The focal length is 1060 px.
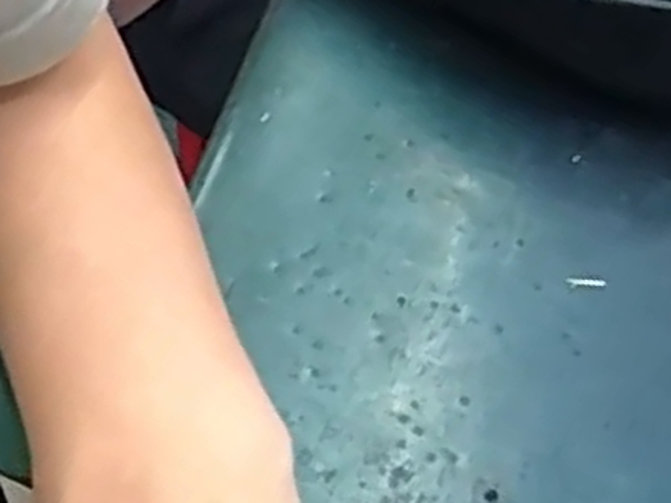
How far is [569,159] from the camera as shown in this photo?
19.87 inches

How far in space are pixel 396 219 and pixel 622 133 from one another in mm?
125

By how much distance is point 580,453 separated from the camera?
406mm

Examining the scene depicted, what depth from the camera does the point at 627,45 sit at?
19.50 inches

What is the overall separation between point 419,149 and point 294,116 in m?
0.063

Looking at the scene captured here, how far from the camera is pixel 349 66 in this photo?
53.8cm

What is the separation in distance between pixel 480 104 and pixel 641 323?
0.465 feet

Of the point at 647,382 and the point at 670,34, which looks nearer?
the point at 647,382

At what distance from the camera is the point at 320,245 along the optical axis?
46.7 centimetres

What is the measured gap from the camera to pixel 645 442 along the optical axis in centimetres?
41.3

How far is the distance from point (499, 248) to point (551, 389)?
2.89 inches

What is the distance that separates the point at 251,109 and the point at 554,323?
18.0 cm

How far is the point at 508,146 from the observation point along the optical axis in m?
0.512

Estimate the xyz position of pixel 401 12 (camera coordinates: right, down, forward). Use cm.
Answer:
(3.5, -12.5, 54.6)

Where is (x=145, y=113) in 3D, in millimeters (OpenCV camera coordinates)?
(-59, -44, 335)

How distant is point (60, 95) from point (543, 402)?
22.2cm

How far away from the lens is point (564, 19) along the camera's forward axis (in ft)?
1.616

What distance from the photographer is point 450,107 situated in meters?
0.525

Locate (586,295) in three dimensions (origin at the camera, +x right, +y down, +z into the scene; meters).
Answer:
(0.108, 0.018, 0.455)
